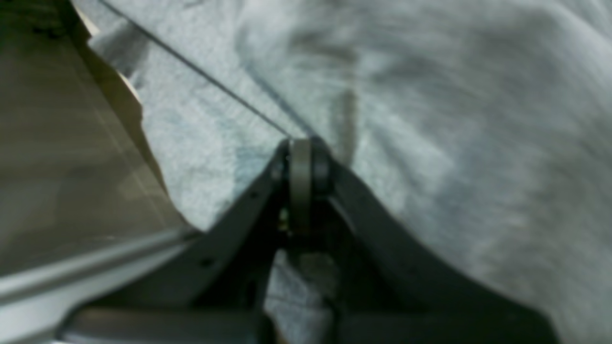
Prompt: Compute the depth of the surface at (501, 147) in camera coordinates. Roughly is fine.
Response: 10 cm

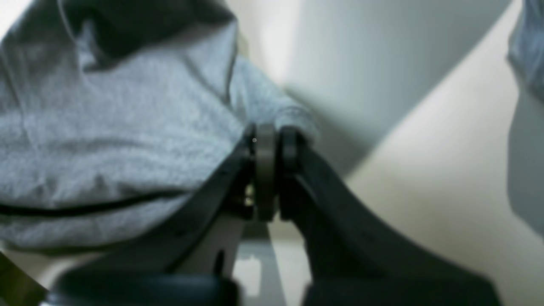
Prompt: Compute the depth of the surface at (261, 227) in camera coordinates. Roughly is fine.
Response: 19 cm

